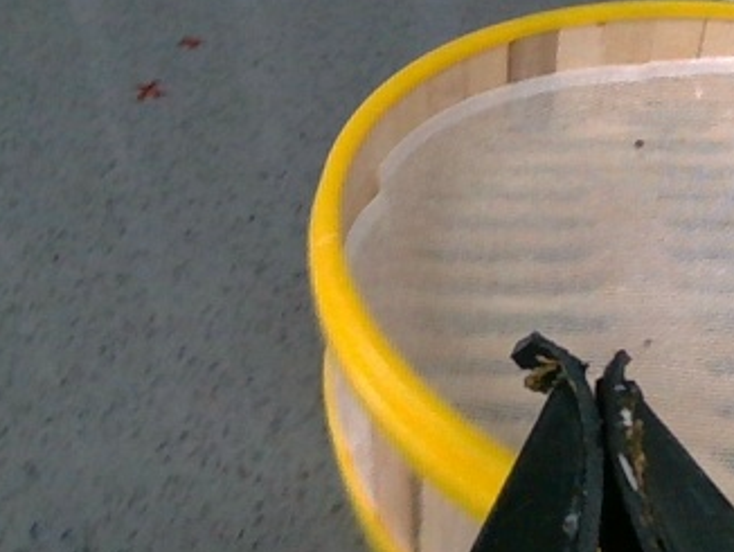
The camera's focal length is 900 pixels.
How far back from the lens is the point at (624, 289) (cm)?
The camera is 23.7cm from the point at (624, 289).
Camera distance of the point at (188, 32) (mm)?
About 443mm from the camera.
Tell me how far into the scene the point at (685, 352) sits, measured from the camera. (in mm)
Maybe 219mm.
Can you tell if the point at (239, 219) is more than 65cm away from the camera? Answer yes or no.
no
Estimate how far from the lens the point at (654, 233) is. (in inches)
I'd estimate 10.0in.
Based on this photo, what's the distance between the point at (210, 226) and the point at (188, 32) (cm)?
Roughly 16.7cm.
